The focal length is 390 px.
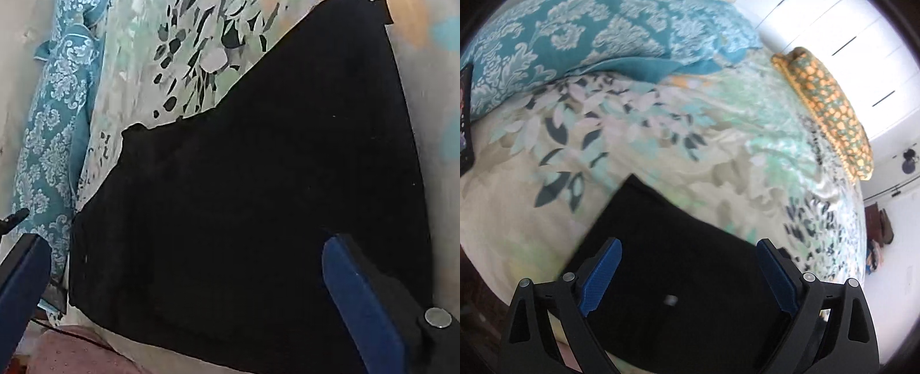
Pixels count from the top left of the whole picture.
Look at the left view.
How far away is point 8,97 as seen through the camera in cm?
108.0

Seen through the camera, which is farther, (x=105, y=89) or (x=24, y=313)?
(x=105, y=89)

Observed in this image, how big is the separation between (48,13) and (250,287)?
4.583 feet

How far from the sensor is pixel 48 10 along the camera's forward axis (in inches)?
48.41

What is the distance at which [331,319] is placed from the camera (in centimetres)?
17.2

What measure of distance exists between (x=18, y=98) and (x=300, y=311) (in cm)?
120.2

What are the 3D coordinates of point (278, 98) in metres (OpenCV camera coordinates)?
(0.027, -0.049, 0.211)

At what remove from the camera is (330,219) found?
17.8 cm

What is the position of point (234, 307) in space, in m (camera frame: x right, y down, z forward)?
(0.004, 0.074, 0.234)

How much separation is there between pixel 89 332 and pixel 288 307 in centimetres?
47.7

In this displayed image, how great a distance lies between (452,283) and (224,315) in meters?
0.15

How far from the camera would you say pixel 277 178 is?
0.697ft

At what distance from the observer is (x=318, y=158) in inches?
7.35

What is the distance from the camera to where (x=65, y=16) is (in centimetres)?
106.0

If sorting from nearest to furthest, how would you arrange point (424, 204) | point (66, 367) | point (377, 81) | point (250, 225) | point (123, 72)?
1. point (424, 204)
2. point (377, 81)
3. point (250, 225)
4. point (66, 367)
5. point (123, 72)

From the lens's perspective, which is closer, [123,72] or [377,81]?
[377,81]

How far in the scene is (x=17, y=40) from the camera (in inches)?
44.73
